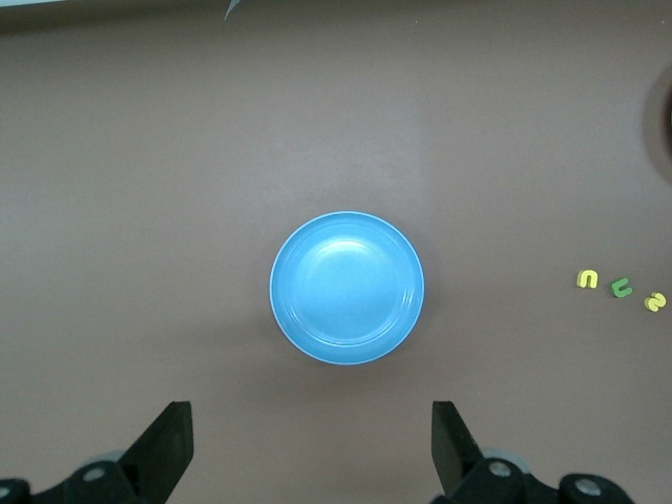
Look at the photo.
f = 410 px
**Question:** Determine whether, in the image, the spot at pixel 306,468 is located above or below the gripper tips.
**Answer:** Below

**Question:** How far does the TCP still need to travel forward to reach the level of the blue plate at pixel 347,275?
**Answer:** 37.6 centimeters

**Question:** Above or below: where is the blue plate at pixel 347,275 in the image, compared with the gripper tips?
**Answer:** Above

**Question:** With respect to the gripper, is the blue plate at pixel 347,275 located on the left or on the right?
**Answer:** Right

